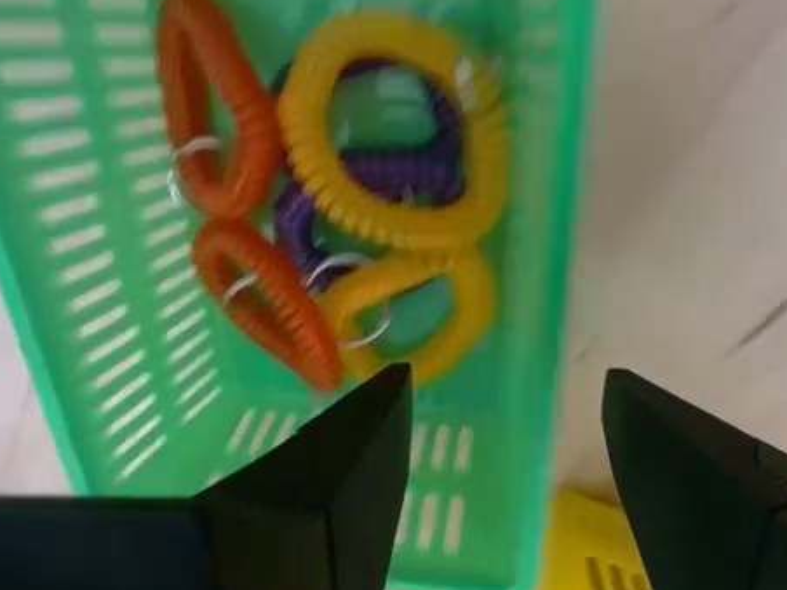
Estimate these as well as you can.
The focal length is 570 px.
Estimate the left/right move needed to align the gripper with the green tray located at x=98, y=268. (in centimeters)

left: 10.0

